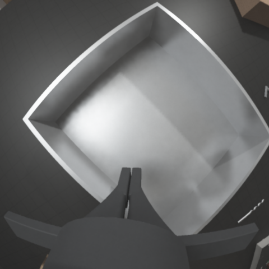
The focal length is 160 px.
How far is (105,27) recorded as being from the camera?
0.154 meters

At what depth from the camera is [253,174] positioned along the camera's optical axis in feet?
0.559

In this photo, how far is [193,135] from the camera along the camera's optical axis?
160mm

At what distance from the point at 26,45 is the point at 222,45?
10.06 inches

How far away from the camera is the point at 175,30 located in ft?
0.380

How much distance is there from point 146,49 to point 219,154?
0.470 ft

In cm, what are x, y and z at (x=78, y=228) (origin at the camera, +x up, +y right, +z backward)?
(-3.1, -1.9, -4.3)

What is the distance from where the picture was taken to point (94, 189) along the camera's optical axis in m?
0.106

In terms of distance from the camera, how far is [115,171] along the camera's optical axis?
157mm

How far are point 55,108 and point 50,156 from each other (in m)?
0.057

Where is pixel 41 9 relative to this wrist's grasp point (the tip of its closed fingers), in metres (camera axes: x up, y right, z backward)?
(0.207, -0.133, -0.024)

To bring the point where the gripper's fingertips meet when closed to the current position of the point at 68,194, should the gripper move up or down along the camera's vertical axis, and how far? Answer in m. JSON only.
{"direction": "down", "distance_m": 0.034}

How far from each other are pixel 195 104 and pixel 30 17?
0.253 m

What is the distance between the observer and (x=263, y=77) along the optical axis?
168 millimetres

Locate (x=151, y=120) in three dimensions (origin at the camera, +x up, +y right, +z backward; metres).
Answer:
(0.014, 0.017, -0.157)

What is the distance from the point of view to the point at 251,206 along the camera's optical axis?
17.2 cm

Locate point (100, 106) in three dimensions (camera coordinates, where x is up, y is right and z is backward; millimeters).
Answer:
(28, -34, -154)

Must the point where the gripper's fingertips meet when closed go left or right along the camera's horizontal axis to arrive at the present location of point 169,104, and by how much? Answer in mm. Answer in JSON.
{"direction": "right", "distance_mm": 38}

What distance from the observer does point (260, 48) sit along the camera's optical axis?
0.548 feet

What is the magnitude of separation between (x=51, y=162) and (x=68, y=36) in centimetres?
14.6

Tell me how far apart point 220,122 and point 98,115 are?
0.134 meters
